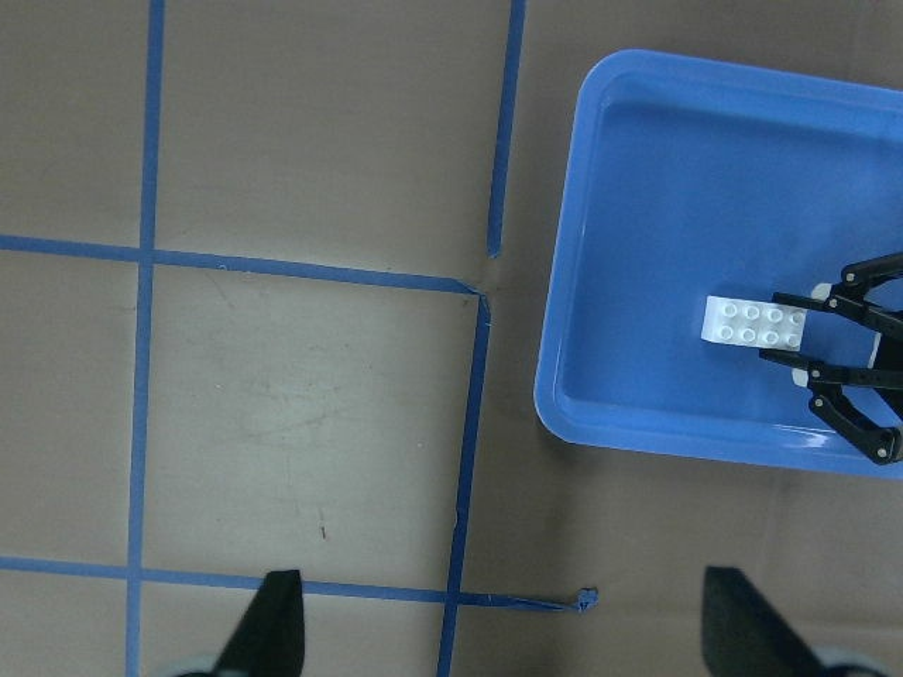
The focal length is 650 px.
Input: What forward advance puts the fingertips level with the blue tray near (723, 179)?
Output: 32.6 centimeters.
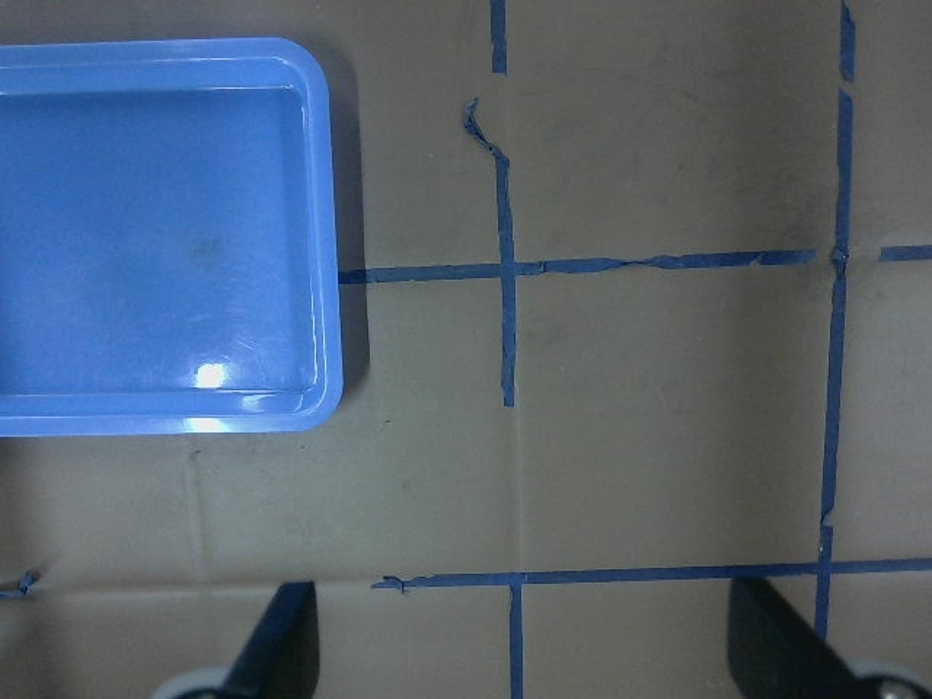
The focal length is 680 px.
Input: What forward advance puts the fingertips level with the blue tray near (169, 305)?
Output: 34.5 centimeters.
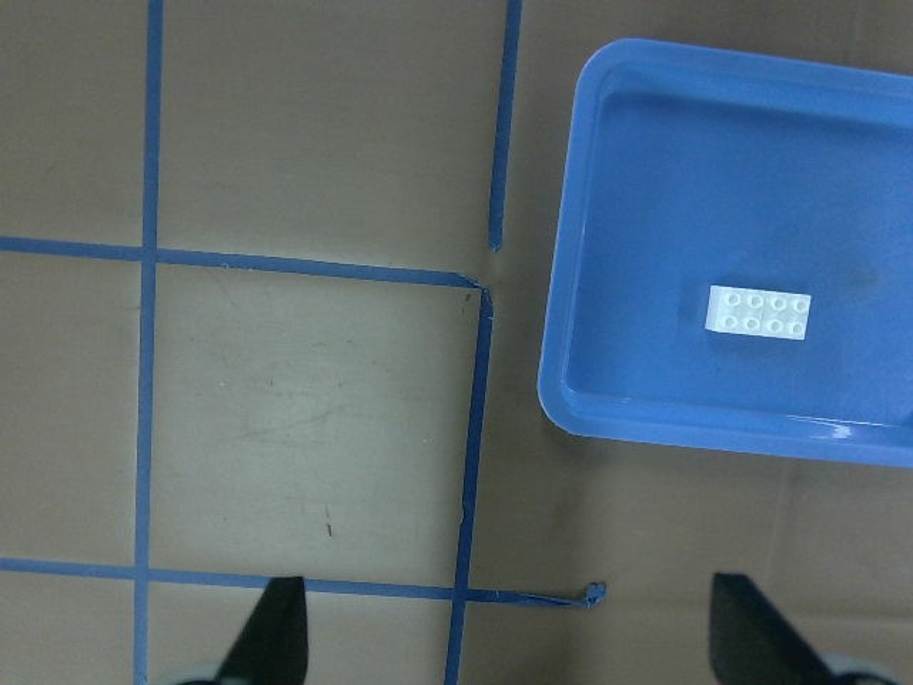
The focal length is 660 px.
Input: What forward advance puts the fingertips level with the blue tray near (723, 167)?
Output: 33.1 centimeters.
